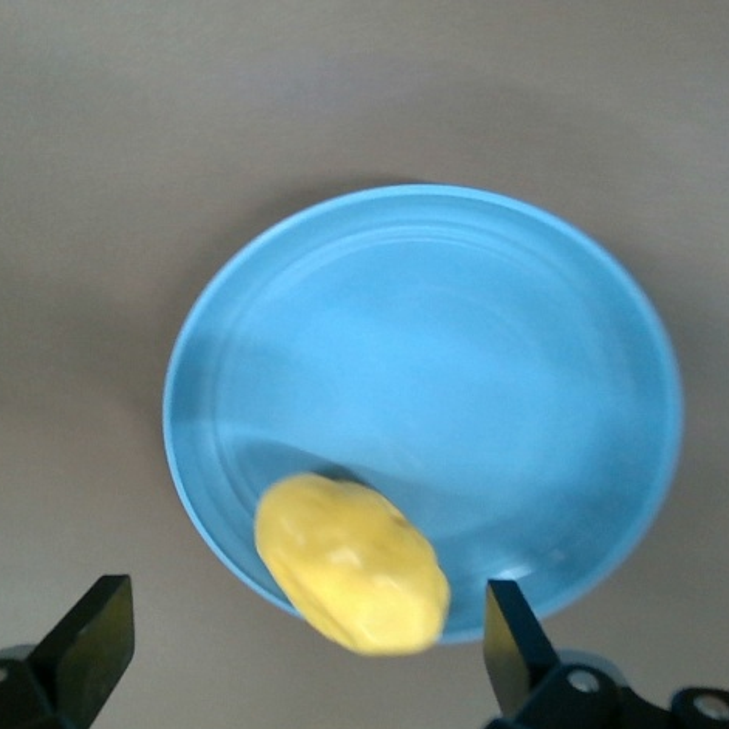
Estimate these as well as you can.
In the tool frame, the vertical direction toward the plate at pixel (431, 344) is up.
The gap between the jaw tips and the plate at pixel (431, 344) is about 11 cm.
